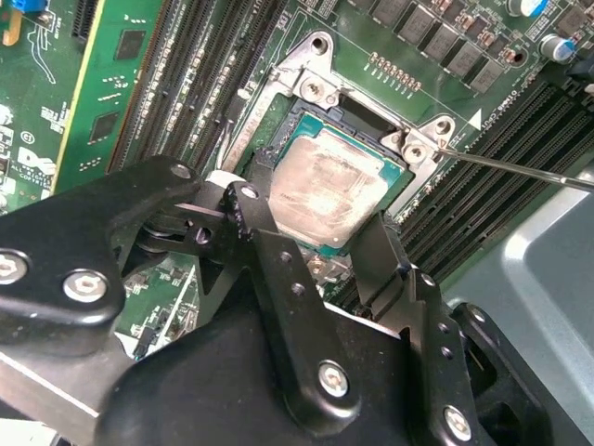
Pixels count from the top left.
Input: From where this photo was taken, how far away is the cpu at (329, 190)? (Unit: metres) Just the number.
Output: 0.148
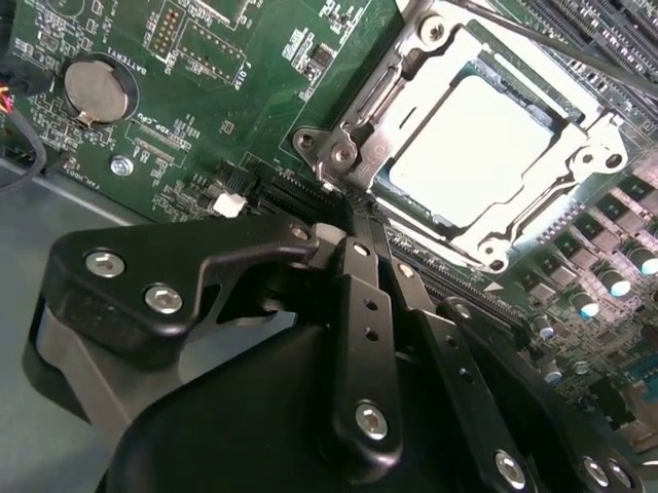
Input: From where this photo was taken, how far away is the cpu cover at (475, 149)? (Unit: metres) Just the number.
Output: 0.135
